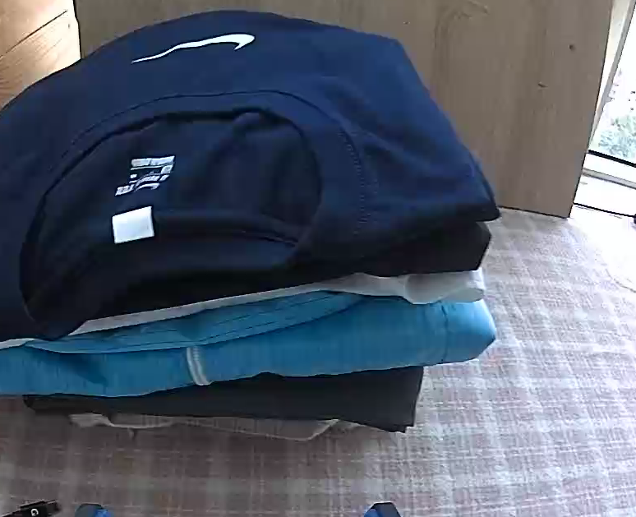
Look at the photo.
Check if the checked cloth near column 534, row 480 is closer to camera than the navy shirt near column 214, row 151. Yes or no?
No
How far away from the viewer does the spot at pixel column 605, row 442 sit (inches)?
~13.0 in
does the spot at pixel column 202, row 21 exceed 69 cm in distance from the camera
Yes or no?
No
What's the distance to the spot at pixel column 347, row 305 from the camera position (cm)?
~23.2 cm
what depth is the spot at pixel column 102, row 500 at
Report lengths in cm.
~25.4 cm
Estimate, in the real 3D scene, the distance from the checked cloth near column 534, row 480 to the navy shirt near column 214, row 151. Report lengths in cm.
~28.3 cm
